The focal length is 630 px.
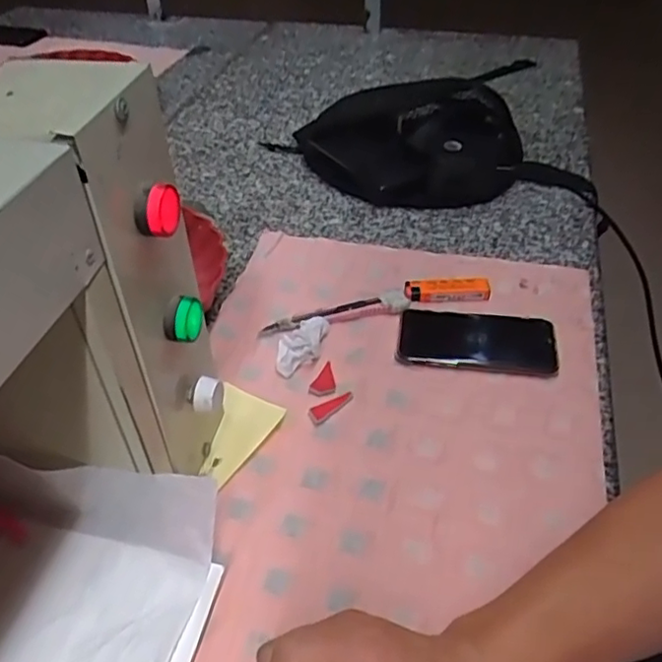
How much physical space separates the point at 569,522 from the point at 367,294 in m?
0.30

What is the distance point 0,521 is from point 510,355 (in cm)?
41.4

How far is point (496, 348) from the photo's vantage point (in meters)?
0.55

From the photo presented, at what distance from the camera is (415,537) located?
16.81 inches

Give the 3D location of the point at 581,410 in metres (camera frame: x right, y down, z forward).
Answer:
(0.205, 0.065, 0.514)

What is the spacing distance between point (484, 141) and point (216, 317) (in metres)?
0.41

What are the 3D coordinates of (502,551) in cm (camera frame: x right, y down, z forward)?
(11.3, 14.5, 41.4)

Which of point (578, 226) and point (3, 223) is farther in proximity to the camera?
point (578, 226)

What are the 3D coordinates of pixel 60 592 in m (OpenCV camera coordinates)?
(-0.168, 0.162, 0.390)

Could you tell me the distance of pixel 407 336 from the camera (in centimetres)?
57.0

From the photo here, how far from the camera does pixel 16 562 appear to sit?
40.5 centimetres

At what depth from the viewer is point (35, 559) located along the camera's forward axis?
0.41 metres

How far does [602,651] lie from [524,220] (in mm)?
486

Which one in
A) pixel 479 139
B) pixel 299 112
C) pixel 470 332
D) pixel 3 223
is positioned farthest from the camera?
pixel 299 112

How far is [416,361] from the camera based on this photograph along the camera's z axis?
1.801ft

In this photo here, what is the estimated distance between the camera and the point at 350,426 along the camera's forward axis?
1.643ft

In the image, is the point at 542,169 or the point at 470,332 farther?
the point at 542,169

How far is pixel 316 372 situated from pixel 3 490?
0.25 metres

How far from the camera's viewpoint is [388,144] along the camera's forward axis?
835 mm

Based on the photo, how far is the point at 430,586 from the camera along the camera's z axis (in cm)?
40.0

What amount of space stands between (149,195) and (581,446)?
36.4 cm

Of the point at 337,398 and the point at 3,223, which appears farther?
the point at 337,398

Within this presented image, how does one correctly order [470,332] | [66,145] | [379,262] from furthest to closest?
[379,262], [470,332], [66,145]
